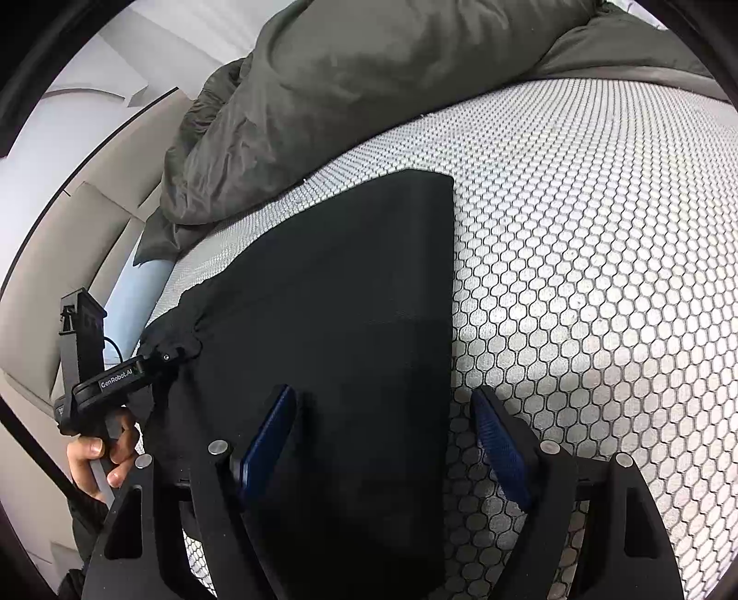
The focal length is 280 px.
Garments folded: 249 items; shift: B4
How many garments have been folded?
249 items have been folded.
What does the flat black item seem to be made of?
It seems to be made of soft fabric.
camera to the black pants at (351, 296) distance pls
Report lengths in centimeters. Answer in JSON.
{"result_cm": 16.1}
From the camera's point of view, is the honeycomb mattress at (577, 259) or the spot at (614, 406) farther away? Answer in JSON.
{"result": "honeycomb mattress at (577, 259)"}
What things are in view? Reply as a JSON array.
["folded black garment", "mattress", "dark grey bedding", "padded headboard", "hand", "hand-held gripper"]
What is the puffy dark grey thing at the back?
A duvet or blanket
